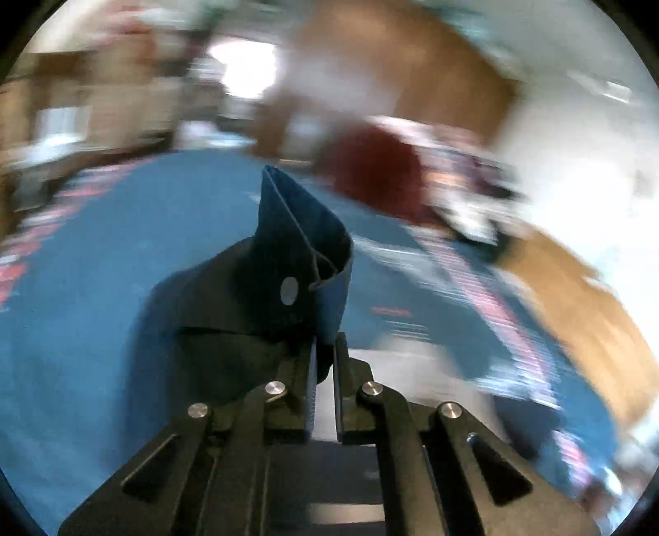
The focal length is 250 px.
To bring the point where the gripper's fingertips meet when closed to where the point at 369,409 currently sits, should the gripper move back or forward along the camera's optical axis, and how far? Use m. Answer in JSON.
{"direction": "back", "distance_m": 0.060}

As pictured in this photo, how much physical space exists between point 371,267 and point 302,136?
1517 mm

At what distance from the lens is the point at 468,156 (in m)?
1.51

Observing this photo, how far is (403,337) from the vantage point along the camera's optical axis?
48.6 cm

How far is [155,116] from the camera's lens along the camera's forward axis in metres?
1.15

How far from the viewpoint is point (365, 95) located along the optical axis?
1.59 meters

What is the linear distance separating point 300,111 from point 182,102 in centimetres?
98.2

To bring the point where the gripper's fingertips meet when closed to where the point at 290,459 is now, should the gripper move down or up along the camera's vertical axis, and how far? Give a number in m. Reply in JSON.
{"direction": "down", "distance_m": 0.158}

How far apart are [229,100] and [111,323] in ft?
6.91

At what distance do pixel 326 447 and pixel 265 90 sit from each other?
215.2 centimetres

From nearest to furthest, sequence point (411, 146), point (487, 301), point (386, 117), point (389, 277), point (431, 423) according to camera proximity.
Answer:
1. point (431, 423)
2. point (389, 277)
3. point (487, 301)
4. point (411, 146)
5. point (386, 117)

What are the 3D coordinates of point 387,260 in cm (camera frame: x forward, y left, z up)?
(76.3, -18.0, 4.5)

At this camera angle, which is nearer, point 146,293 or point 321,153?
point 146,293

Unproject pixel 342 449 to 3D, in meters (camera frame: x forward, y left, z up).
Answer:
(0.249, -0.016, -0.203)

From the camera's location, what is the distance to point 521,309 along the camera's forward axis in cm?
94.8

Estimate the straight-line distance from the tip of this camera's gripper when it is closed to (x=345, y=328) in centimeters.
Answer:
30.4

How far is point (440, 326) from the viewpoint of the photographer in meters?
0.59

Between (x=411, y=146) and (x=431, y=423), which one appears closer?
(x=431, y=423)

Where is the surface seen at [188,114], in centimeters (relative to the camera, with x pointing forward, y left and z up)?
(157.2, 116.6, 133.5)

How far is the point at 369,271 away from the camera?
64.5 centimetres

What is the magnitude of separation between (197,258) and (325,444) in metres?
0.32

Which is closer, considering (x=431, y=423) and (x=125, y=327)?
(x=431, y=423)

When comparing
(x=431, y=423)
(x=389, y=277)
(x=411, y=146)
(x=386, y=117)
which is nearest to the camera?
(x=431, y=423)

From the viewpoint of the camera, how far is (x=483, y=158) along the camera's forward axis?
1524 mm

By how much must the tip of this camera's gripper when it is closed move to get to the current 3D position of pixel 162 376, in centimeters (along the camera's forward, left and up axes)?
(7.1, 16.5, -6.6)

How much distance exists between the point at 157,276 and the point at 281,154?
1.78 metres

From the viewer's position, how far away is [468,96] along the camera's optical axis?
1.54 meters
